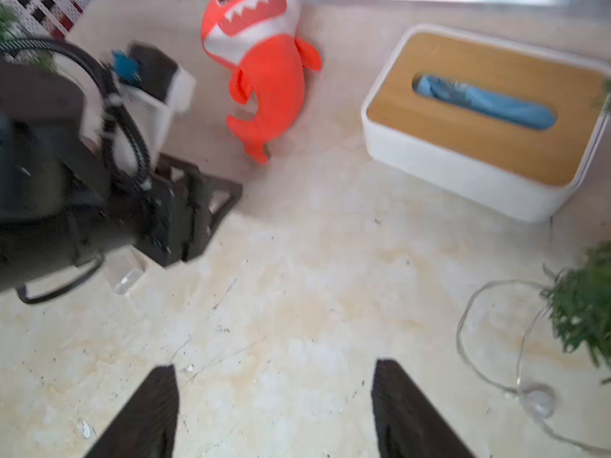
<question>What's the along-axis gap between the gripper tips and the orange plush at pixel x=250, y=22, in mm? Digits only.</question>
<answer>383</answer>
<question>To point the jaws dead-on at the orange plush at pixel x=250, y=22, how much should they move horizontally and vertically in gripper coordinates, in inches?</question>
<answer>left 1.0 / up 2.3</answer>
